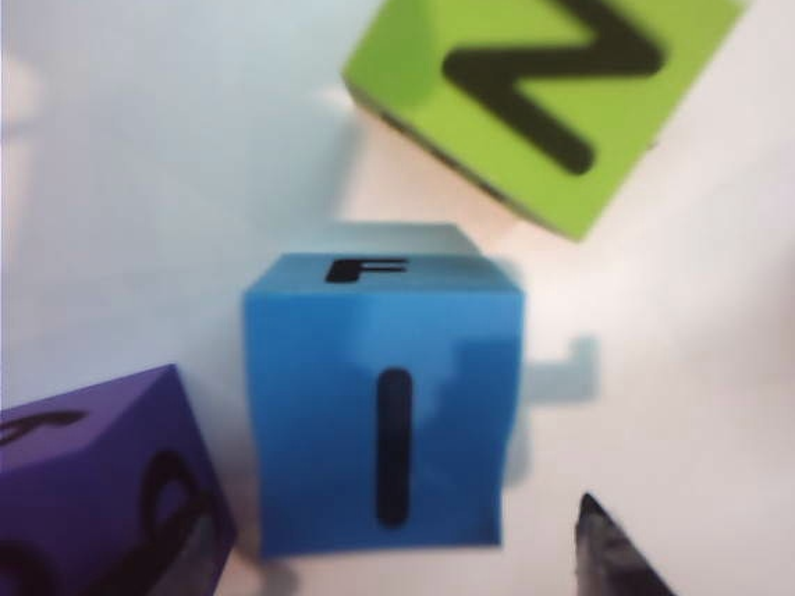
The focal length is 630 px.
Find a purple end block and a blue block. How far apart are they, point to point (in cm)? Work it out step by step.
Purple end block: pixel (116, 511), depth ≈ 11.7 cm
Blue block: pixel (384, 358), depth ≈ 11.3 cm
Difference in the image plane ≈ 5.7 cm
Depth difference = 11.7 - 11.3 = 0.4 cm
Distance = √(difference in the image plane² + depth difference²) = √(5.7² + 0.4²) = 5.7 cm
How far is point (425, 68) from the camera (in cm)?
10.2
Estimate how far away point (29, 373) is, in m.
0.155
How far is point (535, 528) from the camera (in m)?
0.180
